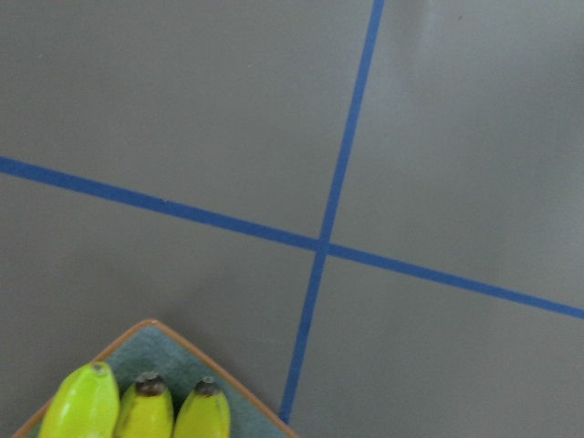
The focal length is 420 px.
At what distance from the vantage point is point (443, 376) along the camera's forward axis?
403 mm

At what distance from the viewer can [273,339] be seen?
1.123 ft

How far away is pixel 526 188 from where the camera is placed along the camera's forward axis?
1.457 ft

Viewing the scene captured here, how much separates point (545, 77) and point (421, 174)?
199 mm

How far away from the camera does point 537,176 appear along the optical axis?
450mm

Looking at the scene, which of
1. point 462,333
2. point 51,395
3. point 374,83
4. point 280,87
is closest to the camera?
point 51,395

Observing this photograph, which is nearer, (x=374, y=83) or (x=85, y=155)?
(x=85, y=155)

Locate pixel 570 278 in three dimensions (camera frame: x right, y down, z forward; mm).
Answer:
(308, 64, 467)

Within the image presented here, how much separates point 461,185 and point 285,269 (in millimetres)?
197

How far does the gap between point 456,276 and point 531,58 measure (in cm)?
24.8

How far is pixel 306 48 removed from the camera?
35.5 centimetres

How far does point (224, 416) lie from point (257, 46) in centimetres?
27.1

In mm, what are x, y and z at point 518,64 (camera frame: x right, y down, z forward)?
(237, -164, 442)

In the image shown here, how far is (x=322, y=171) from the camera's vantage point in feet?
1.18

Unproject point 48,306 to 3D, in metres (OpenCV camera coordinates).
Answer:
(-0.164, 0.058, 0.285)

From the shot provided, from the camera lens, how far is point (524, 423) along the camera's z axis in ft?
1.44

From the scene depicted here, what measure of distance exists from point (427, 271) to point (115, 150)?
0.29 m

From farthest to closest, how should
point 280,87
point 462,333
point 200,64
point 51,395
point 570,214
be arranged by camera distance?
point 570,214, point 462,333, point 280,87, point 200,64, point 51,395

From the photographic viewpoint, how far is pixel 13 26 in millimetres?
278

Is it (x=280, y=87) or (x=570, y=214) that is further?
(x=570, y=214)

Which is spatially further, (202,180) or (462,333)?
(462,333)

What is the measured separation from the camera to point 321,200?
1.178ft
